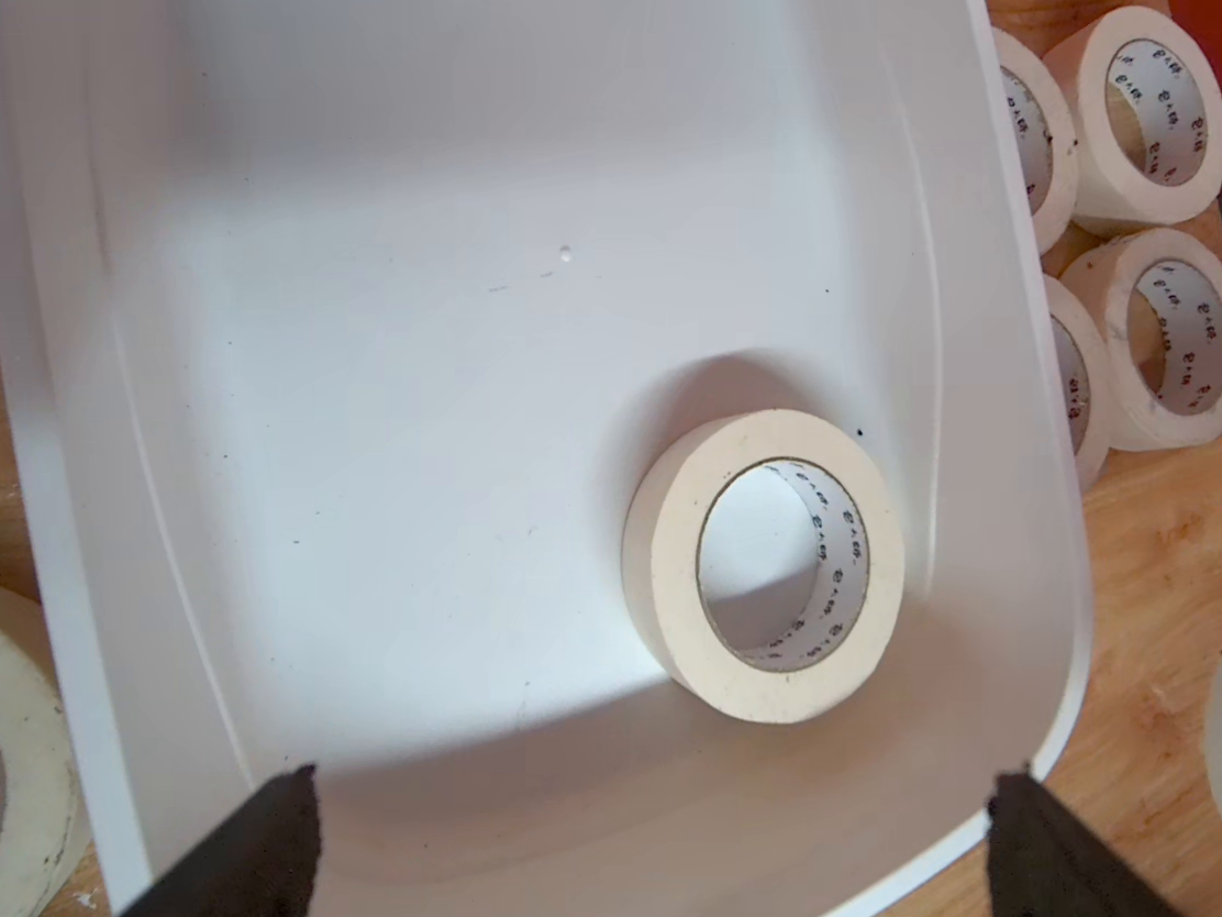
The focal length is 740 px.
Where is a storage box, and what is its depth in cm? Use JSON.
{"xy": [430, 211], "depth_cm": 30.1}
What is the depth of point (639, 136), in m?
0.336
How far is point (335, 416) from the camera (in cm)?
28.1
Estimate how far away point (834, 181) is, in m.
0.368
